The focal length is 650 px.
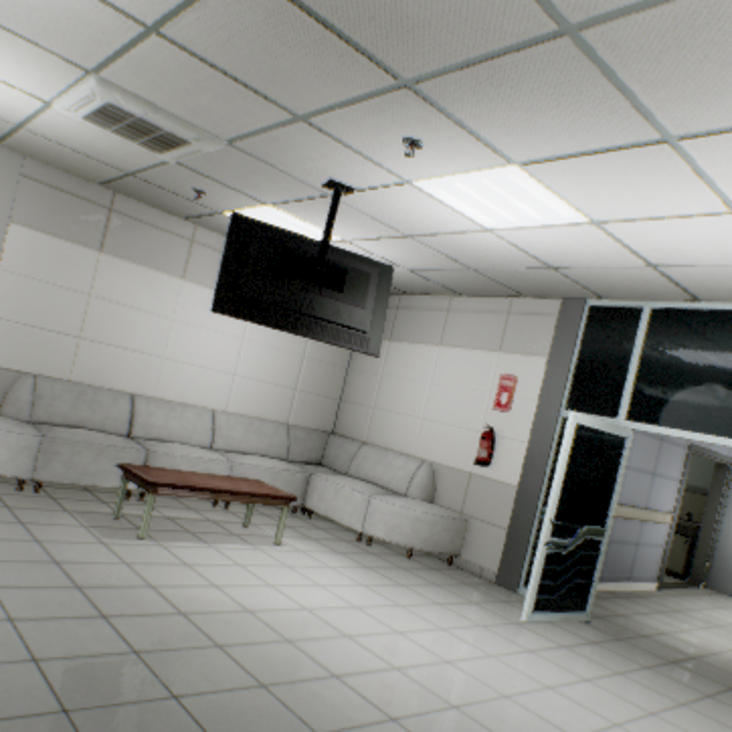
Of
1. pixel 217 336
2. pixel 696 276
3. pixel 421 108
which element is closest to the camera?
pixel 421 108

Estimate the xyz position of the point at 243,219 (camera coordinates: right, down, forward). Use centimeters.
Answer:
(-100, -119, 548)

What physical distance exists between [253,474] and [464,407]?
2737 millimetres

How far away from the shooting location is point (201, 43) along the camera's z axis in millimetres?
3703

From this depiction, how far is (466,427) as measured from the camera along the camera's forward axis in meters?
7.93

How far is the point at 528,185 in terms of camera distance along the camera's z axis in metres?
4.46

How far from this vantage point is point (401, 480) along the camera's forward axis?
26.6 feet

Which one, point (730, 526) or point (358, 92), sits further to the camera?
point (730, 526)

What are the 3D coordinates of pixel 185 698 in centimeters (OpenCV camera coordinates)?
(-87, 160, 302)

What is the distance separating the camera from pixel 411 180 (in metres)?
4.96

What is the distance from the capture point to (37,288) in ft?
23.3

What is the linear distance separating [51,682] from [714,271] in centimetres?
534

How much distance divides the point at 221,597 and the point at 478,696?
1921mm

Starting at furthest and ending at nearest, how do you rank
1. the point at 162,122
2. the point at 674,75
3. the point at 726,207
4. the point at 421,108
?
the point at 162,122 > the point at 726,207 > the point at 421,108 > the point at 674,75

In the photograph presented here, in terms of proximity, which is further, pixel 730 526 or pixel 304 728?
pixel 730 526

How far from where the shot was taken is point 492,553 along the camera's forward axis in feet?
23.7

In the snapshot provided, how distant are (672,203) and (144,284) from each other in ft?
19.2

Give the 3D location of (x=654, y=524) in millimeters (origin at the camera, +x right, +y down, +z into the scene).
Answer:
(4055, 2249, 8839)

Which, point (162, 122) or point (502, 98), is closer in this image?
point (502, 98)

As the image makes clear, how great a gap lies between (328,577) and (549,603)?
2094mm

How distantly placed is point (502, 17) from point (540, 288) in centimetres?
450

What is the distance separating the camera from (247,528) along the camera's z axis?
22.9 feet

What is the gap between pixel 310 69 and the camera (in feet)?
12.1
